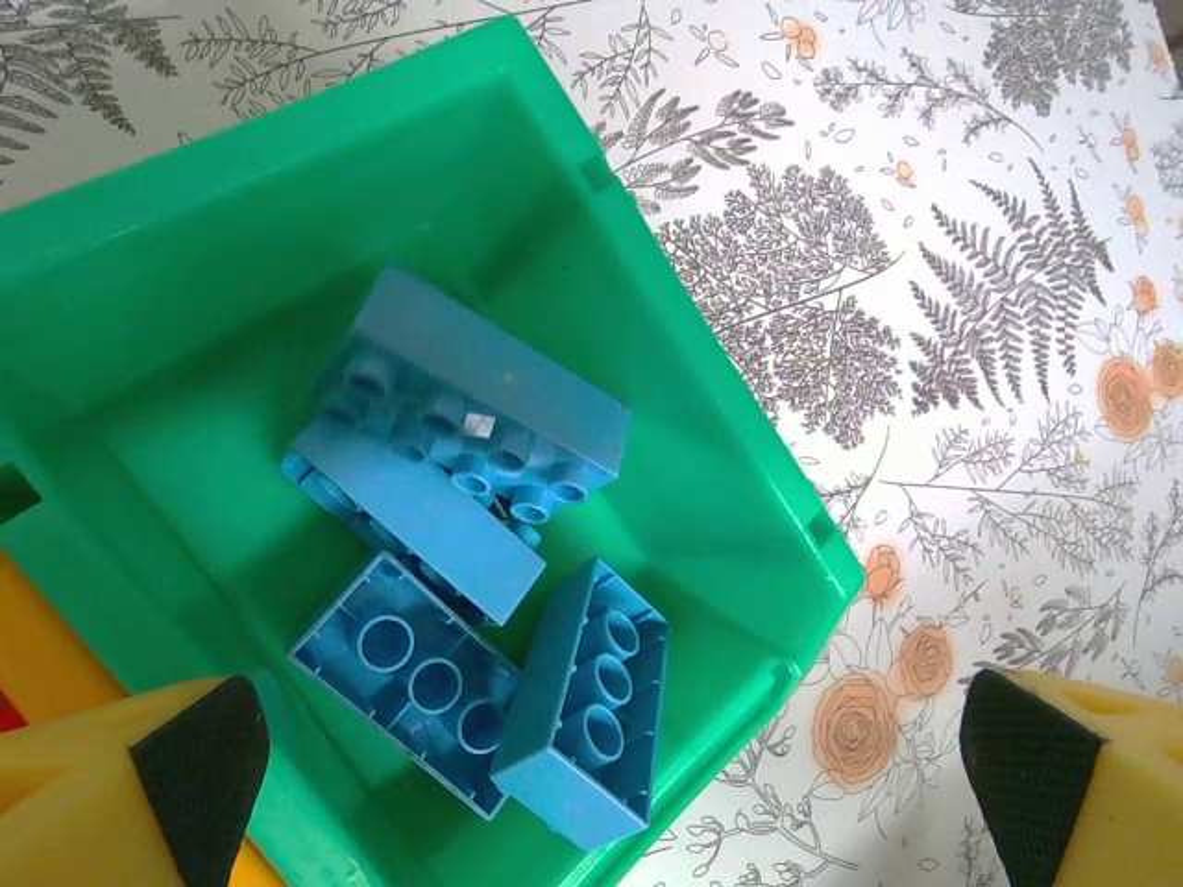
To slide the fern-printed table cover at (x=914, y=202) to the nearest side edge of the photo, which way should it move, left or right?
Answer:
right
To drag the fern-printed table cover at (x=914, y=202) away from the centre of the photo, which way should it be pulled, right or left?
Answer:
right
